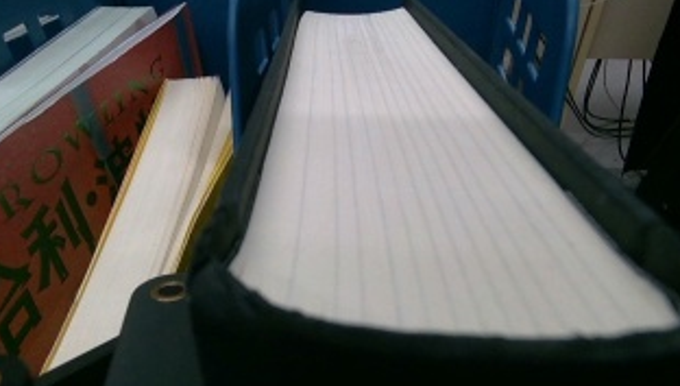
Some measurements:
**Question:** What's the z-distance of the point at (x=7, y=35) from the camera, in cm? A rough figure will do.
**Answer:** 15 cm

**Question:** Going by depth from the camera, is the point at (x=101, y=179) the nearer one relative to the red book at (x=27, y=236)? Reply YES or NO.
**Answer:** NO

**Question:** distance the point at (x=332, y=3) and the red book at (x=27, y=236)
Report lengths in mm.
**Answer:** 140 mm

